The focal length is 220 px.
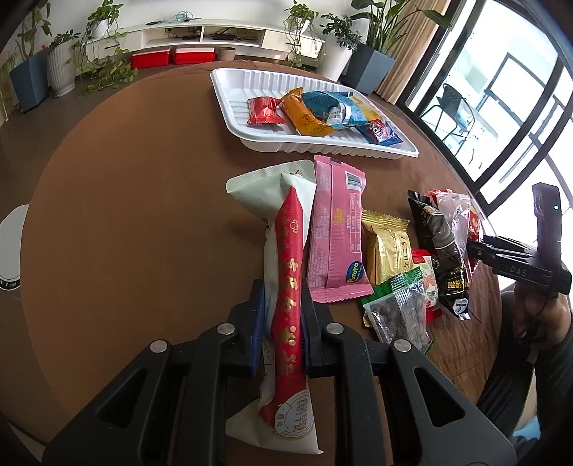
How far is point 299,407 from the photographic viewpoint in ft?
0.206

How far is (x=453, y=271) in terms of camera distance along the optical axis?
0.458 feet

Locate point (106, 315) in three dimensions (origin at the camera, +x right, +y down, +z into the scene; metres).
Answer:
(-0.101, 0.050, 0.093)

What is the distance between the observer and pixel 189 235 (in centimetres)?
13.5

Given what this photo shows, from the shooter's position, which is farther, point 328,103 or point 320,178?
point 328,103

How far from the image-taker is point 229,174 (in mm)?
171

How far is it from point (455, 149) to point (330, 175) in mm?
2651

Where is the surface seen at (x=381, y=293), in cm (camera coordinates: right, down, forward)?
(6.5, 4.1, 12.8)

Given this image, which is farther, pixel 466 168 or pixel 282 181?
pixel 466 168

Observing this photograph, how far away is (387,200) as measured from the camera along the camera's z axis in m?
0.207

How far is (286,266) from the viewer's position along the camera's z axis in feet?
0.303

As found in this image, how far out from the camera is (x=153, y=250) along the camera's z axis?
123 millimetres

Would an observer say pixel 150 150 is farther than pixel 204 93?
No

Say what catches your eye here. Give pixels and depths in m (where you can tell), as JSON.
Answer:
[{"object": "pink packet", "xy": [337, 229], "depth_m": 0.135}, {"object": "white tray", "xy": [229, 77], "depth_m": 0.245}, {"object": "red band", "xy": [288, 229]}]

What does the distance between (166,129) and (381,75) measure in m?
2.344

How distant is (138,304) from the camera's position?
103 millimetres

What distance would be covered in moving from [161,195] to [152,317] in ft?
0.283

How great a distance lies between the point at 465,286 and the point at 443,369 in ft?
0.237
